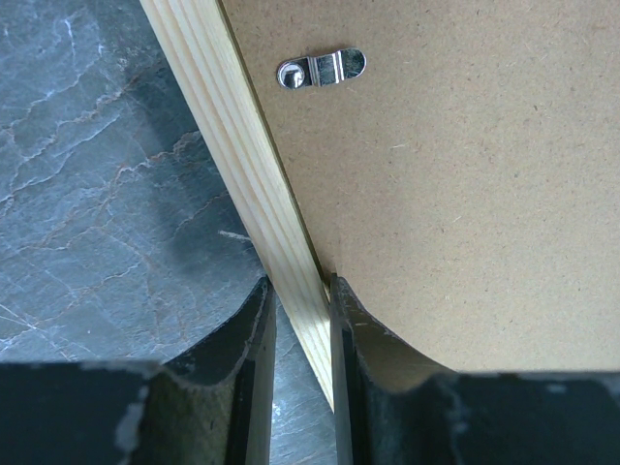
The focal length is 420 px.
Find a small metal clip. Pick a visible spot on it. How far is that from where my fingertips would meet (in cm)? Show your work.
Where the fingertips would meet: at (304, 286), depth ≈ 14.9 cm
Small metal clip: at (325, 70), depth ≈ 11.9 cm
Ahead = object depth − fingertip depth = 11.9 − 14.9 = -3.0 cm
Right of the fingertips ≈ 0.6 cm
Down from the fingertips ≈ -6.5 cm
Straight-line distance = √(ahead² + right² + down²) = √((-3.0)² + 0.6² + (-6.5)²) = 7.2 cm
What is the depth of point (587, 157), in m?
0.15
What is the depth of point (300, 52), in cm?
11.8
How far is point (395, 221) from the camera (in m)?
0.15
